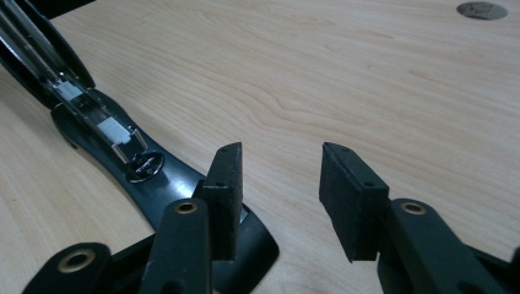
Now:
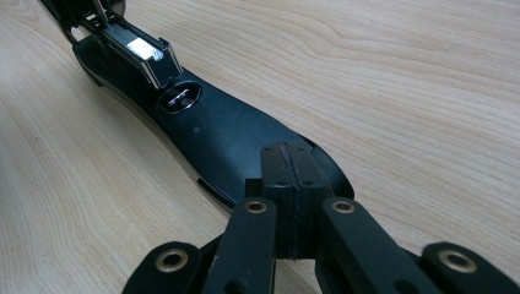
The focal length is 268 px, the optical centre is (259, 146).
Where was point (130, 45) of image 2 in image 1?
[101, 126]
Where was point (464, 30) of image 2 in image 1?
[374, 106]
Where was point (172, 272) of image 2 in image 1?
on the gripper
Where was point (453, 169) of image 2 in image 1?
hidden
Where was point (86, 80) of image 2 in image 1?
[62, 141]
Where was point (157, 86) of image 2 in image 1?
[125, 161]
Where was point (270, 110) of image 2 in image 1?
hidden
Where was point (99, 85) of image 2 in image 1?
[74, 147]
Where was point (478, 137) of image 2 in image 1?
hidden
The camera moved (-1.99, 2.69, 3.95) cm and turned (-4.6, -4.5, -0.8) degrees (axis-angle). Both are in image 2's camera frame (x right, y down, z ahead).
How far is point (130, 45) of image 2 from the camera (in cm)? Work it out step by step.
Match in image 1: (101, 126)
Lens distortion: small
Corrected for the turn = (101, 126) rotated by (4.6, 4.5, 0.8) degrees = (127, 103)
Shift in y = 103 − 45 = 58 px
Pixels from centre = 103 − 146 = -43 px
Depth = (focal length × move down − pixels from centre × move ahead) / shift = (268 × 2.69 − (-43) × 3.95) / 58 = (720.92 − (-169.85)) / 58 = 890.77 / 58 = 15.4 cm
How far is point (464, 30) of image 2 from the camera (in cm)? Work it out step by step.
Match in image 1: (374, 106)
Lens distortion: small
Corrected for the turn = (374, 106) rotated by (4.6, 4.5, 0.8) degrees = (403, 84)
Shift in x = 403 − 464 = -61 px
Pixels from centre = 403 − 259 = 144 px
Depth = (focal length × move right − pixels from centre × move ahead) / shift = (268 × (-1.99) − 144 × 3.95) / (-61) = (-533.32 − 568.8) / (-61) = -1102.12 / (-61) = 18.1 cm
